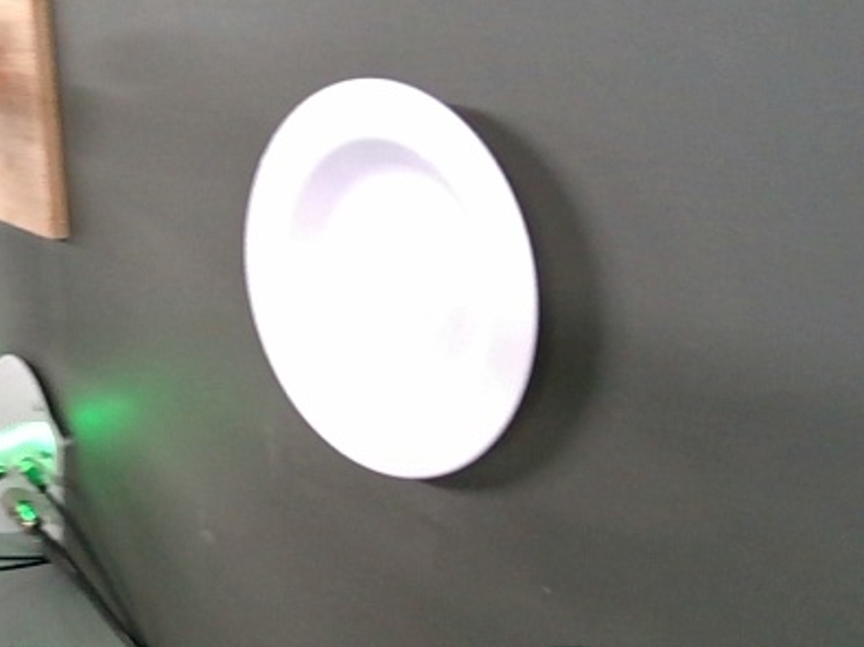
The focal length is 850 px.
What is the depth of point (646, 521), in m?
0.406
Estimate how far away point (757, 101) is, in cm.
32.7
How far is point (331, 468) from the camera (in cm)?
58.0
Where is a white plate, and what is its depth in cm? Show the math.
Location: (386, 243)
Edge pixels: (355, 82), (427, 477)
Span in pixels = sqrt((427 - 355)**2 + (477 - 82)**2) = 402 px
Physical span ~ 21.3 cm
Depth = focal length * physical span / span in pixels = 850 * 21.3 / 402 = 45.0 cm
